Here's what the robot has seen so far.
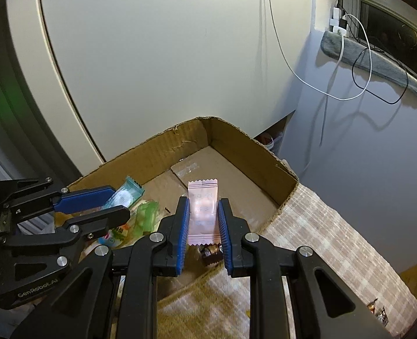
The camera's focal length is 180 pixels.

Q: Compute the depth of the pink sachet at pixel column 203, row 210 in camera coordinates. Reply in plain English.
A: Approximately 12.9 cm.
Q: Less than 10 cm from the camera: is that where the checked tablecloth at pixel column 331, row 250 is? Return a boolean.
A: false
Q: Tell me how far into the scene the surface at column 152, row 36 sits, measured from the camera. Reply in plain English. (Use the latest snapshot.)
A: Maybe 17.4 cm.
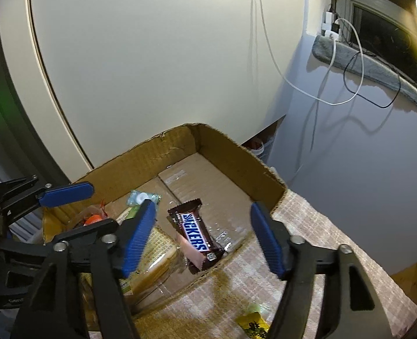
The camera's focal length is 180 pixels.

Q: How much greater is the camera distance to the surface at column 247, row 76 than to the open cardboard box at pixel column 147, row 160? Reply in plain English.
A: That's about 10.5 cm.
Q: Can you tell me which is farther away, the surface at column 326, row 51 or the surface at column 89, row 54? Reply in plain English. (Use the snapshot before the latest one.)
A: It's the surface at column 326, row 51.
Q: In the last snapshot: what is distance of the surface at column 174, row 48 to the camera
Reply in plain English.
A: Around 20.8 cm.
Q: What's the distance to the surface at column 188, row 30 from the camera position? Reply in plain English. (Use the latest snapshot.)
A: Somewhere near 20.0 cm.
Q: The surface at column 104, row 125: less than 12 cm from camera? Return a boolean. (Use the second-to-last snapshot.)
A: false
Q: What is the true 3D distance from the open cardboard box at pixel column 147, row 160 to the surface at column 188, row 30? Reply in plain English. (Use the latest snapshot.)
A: 20.0 cm
